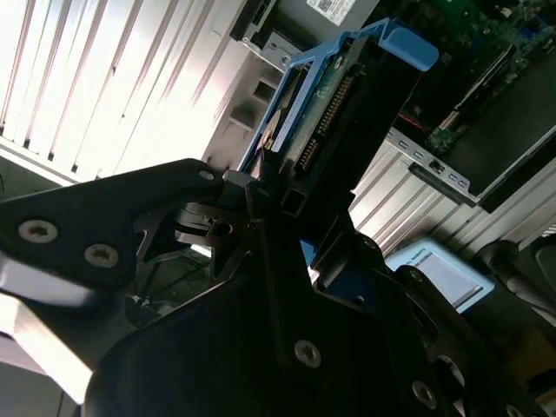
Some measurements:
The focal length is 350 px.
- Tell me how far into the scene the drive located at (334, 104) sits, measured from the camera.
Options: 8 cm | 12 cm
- 12 cm
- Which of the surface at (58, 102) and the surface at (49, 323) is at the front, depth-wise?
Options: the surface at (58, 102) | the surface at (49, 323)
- the surface at (49, 323)
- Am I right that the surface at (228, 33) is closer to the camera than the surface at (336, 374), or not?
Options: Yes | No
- No
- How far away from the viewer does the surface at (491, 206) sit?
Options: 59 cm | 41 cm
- 41 cm
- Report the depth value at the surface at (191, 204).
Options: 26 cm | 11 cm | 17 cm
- 11 cm
